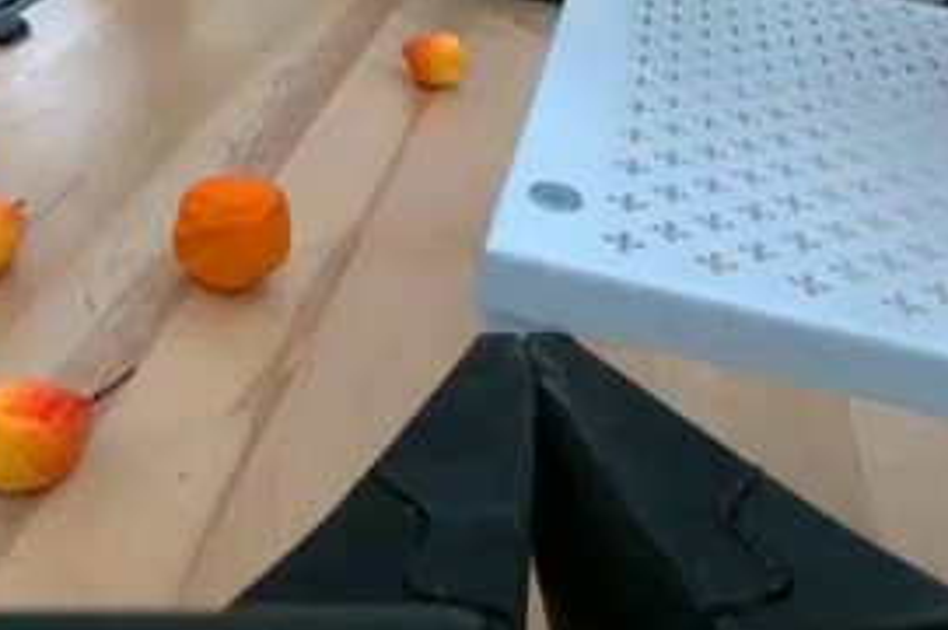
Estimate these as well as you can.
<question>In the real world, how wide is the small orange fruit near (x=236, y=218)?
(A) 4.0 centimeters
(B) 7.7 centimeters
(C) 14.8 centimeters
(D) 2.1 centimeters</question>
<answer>A</answer>
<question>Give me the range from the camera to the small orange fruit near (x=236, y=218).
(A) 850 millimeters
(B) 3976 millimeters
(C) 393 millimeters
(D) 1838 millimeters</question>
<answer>C</answer>
